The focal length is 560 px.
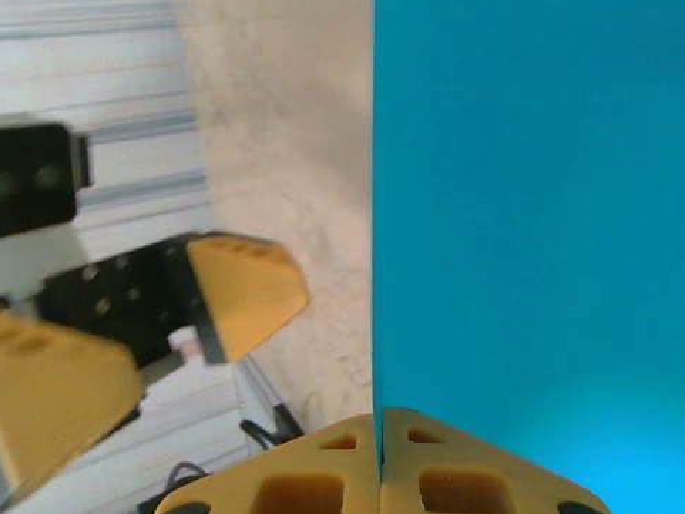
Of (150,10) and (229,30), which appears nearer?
(229,30)

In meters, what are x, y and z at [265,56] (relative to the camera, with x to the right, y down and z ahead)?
(-0.051, -0.135, 0.375)

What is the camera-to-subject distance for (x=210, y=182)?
2.078 feet

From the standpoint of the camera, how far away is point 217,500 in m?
0.066

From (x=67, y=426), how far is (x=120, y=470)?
713 millimetres

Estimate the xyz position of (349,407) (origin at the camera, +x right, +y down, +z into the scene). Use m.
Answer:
(0.006, 0.109, 0.410)

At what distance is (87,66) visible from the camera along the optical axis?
0.589 m

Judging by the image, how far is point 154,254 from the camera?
0.261 metres

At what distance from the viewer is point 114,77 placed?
603 mm

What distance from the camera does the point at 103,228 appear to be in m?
0.653

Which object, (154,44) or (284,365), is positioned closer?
(284,365)

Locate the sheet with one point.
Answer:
[598,181]

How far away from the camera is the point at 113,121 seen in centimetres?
61.8

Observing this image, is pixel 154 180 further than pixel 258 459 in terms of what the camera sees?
Yes

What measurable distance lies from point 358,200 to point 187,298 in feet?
0.335

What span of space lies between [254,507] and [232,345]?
195 mm

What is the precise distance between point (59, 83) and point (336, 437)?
614 millimetres

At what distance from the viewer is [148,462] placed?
800 millimetres
